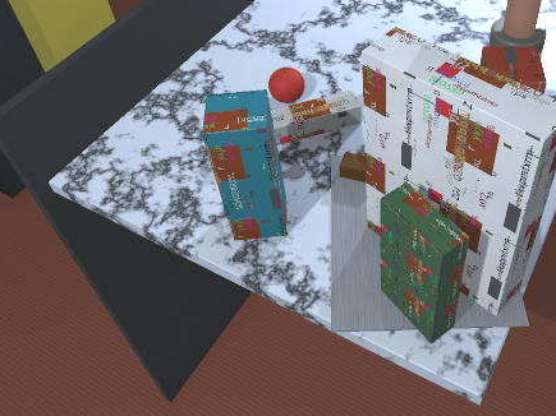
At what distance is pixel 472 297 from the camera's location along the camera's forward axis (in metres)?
0.738

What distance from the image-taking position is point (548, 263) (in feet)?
5.832

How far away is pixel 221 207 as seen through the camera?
89.2 centimetres

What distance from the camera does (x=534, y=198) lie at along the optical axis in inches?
22.31

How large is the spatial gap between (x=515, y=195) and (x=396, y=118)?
0.147 m

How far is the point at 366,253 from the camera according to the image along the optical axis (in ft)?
2.641

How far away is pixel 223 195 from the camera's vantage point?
0.775m

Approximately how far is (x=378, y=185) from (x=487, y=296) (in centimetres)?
18.4

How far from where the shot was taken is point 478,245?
0.658 meters

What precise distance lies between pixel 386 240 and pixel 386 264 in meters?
0.048

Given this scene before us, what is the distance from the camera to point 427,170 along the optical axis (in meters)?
0.641

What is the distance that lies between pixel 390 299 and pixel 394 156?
0.625 feet

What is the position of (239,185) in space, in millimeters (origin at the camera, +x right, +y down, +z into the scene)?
(-47, -28, 760)

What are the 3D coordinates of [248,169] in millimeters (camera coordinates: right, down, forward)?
(-35, -48, 736)

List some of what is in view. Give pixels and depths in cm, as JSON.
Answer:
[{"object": "box", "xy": [246, 162], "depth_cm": 72.7}]
